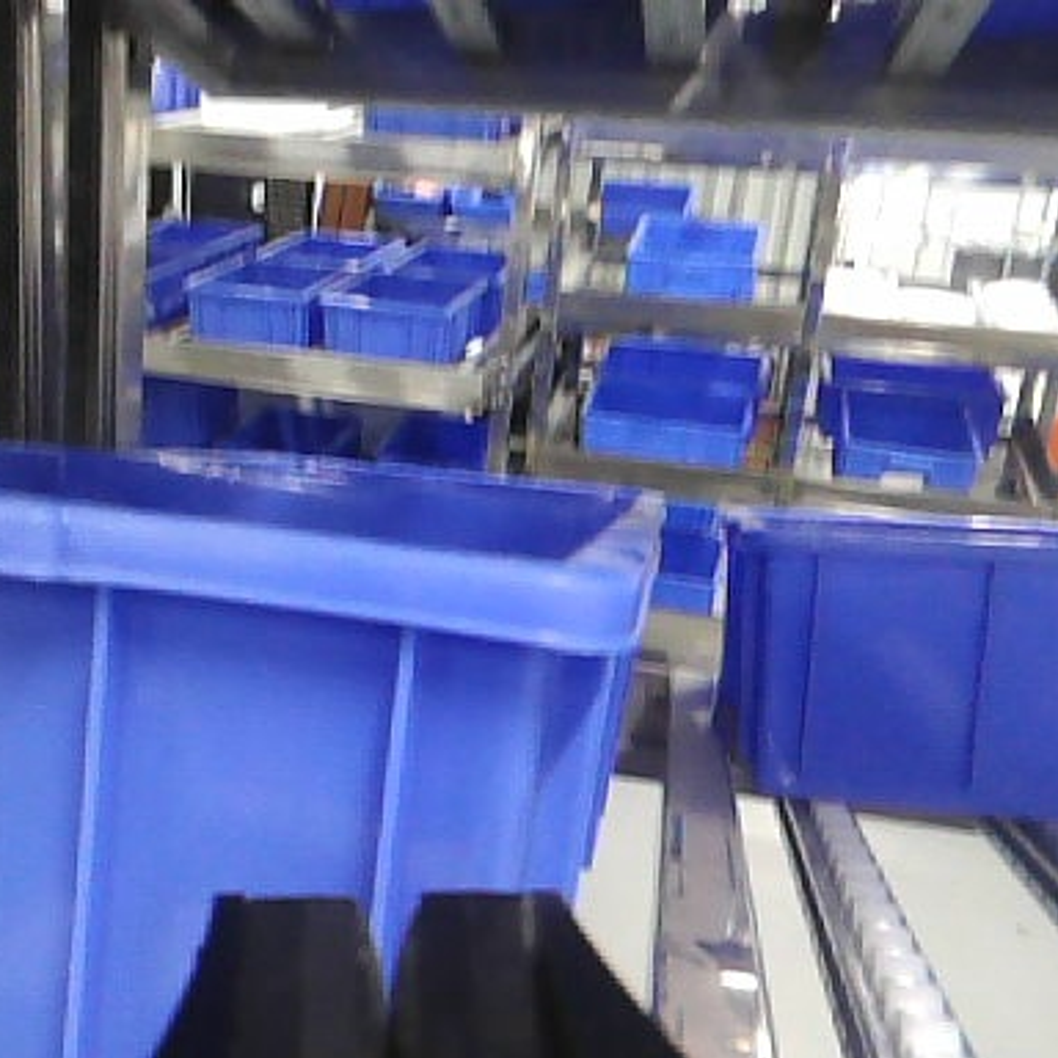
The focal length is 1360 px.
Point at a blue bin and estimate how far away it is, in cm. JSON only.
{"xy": [907, 673], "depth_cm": 83.2}
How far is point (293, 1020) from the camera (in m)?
0.096
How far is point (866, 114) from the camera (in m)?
0.976
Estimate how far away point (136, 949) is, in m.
0.312
